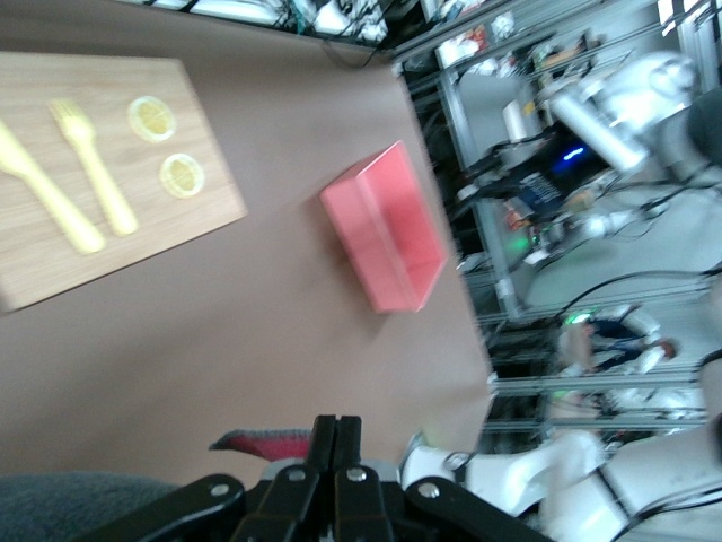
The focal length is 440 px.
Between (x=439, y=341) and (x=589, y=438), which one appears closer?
(x=589, y=438)

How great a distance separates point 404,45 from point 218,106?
767 millimetres

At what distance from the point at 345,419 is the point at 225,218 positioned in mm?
553

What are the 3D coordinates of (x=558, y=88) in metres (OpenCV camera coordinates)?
(0.225, -0.217, 0.502)

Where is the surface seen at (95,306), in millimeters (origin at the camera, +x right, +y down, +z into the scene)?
(-300, 34, 483)

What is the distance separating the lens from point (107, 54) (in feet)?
1.791

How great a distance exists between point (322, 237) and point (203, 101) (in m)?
0.320

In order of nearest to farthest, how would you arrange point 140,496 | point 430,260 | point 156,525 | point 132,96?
point 156,525
point 140,496
point 132,96
point 430,260

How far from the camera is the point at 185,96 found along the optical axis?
629 millimetres

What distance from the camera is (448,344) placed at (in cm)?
129.4

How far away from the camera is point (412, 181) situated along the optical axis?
1.046m

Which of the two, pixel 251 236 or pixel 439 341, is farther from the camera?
pixel 439 341

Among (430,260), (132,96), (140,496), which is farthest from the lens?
(430,260)

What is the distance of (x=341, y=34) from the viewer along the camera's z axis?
106.6 centimetres

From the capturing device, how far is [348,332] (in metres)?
0.879

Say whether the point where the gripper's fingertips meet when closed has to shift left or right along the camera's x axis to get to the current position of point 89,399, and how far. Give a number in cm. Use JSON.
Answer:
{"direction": "left", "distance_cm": 28.5}

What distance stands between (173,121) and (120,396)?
1.211ft

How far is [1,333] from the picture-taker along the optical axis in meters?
0.409

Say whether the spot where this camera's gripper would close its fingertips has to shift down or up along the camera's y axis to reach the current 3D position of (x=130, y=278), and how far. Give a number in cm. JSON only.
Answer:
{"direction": "up", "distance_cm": 5.9}

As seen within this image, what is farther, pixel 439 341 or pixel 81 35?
pixel 439 341

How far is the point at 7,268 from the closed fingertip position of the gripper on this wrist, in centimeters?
42.7

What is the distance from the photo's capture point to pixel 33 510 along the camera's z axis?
0.130 metres

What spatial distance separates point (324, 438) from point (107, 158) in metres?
0.512

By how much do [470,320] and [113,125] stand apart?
1231mm

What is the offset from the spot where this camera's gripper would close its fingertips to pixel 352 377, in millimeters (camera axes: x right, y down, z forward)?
(-13, 138, 699)

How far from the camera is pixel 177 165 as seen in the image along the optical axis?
59.6 cm

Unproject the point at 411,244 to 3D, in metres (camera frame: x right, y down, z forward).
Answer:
(0.118, -0.079, 1.107)
